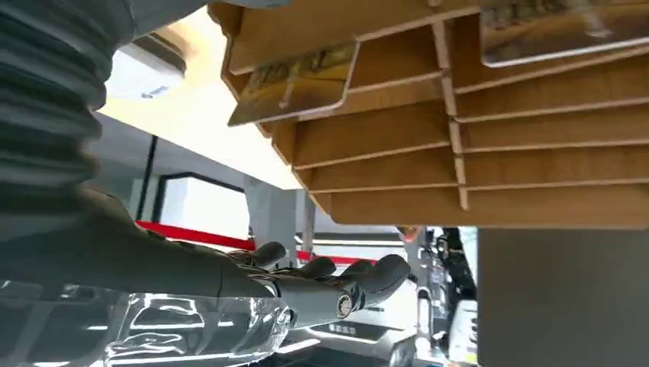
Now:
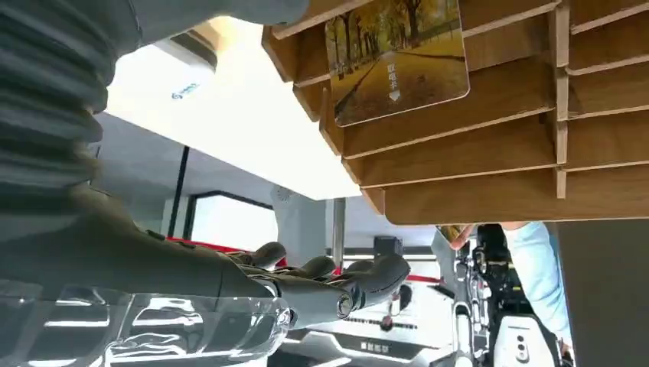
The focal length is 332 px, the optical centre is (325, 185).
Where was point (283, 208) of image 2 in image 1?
[254, 193]
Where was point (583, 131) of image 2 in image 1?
[478, 160]
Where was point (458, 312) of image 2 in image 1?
[420, 296]
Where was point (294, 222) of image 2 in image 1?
[265, 206]
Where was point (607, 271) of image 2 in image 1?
[509, 266]
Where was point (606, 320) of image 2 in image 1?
[502, 306]
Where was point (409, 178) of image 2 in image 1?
[346, 188]
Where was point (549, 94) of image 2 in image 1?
[447, 132]
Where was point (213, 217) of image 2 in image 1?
[185, 200]
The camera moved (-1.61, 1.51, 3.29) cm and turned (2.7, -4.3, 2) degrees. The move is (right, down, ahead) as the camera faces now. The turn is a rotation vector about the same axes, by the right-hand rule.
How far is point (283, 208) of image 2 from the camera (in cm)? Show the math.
Match in image 1: (254, 193)
Lens distortion: small
Corrected for the turn = (254, 193) rotated by (-2.7, 4.3, -2) degrees = (280, 210)
Disparity in x = 280 − 283 = -3 px, too small to triangulate
Estimated depth ≈ 156.6 cm
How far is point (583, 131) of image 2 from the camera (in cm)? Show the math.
Match in image 1: (478, 160)
Lens distortion: small
Corrected for the turn = (478, 160) rotated by (-2.7, 4.3, -2) degrees = (508, 169)
Disparity in x = 508 − 583 = -75 px
Pixels from centre = 508 − 325 = 183 px
Depth = (focal length × move right − pixels from centre × move ahead) ÷ disparity = (332 × (-1.61) − 183 × 3.29) ÷ (-75) = (-534.52 − 602.07) ÷ (-75) = -1136.59 ÷ (-75) = 15.2 cm
